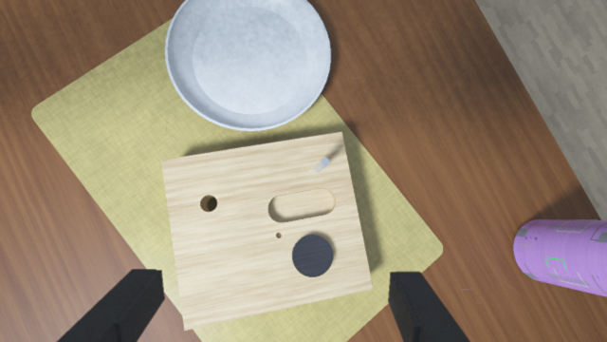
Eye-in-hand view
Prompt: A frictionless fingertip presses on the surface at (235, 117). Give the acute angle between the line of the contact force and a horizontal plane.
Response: 59 degrees

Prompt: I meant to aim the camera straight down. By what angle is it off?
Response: 10 degrees

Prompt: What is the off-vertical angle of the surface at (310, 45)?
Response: 59 degrees

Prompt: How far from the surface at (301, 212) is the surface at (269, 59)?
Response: 170 millimetres

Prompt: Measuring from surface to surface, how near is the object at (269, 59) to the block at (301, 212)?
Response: 17 millimetres

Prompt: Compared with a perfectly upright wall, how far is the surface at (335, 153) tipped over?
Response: 90 degrees

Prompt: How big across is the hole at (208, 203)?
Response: 16 millimetres

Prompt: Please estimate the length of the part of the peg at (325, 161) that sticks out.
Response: 42 millimetres

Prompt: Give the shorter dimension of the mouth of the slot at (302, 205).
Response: 26 millimetres

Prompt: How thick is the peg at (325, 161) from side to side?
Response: 7 millimetres

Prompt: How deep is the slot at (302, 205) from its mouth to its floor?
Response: 12 millimetres

